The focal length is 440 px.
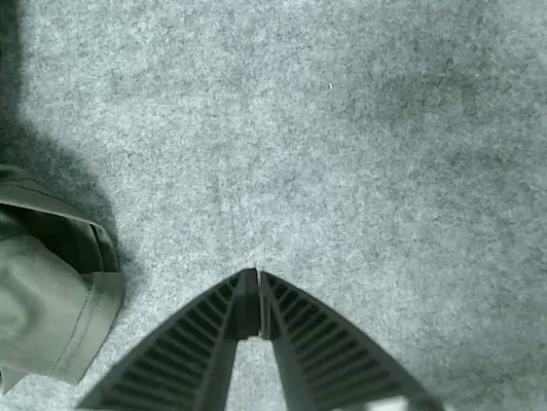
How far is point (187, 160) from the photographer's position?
0.222 metres

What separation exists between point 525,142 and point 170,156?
173mm

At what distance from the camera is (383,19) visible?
7.93 inches

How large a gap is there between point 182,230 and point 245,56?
9.3 centimetres

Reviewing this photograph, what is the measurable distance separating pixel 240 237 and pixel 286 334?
5.19 inches

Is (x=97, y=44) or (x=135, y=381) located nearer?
(x=135, y=381)

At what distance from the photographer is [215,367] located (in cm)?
9.2

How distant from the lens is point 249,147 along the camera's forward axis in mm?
219

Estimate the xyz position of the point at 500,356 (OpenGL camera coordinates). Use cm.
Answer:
(12.4, -8.3, -24.3)

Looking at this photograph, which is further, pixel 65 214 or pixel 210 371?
pixel 65 214

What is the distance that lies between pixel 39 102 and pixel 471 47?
0.207m

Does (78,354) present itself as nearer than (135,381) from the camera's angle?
No

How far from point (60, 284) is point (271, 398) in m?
0.122

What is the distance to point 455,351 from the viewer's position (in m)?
0.246

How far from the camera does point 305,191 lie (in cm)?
22.3

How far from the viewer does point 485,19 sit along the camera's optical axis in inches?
7.87

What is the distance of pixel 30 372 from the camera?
0.213 m

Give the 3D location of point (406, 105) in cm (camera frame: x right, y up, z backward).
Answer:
(6.3, 4.8, -21.0)

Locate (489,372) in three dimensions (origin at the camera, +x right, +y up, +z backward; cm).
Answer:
(11.9, -9.2, -24.7)

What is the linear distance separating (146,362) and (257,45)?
6.23 inches

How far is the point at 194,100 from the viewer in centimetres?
21.4
